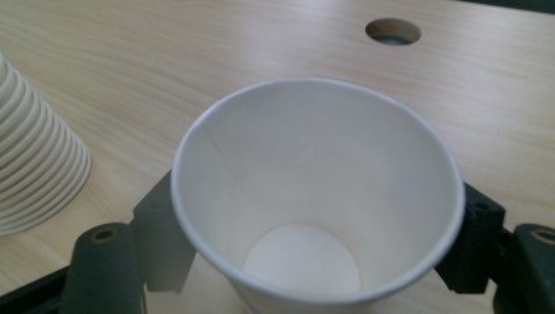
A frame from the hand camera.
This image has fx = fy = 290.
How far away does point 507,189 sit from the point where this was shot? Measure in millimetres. 156 mm
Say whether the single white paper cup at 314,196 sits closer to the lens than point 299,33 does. Yes
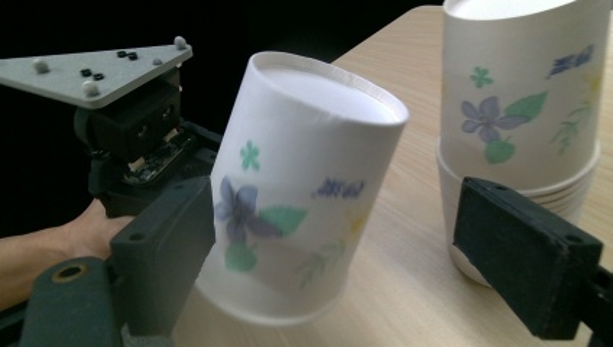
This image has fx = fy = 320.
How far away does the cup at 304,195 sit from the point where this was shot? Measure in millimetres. 122 mm
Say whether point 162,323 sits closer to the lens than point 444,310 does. Yes
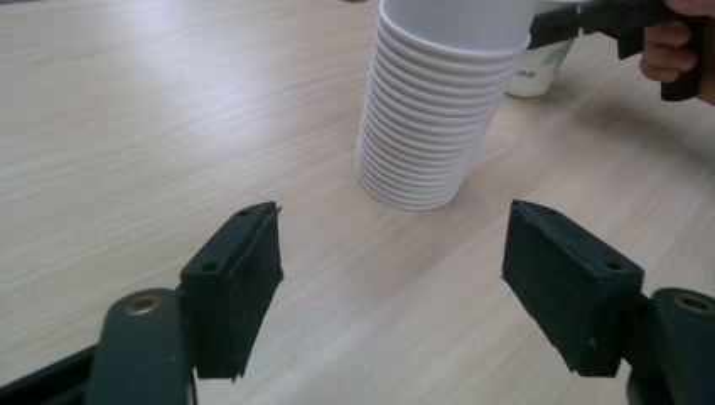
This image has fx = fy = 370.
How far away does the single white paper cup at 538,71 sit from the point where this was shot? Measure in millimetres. 310 mm
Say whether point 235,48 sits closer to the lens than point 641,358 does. No
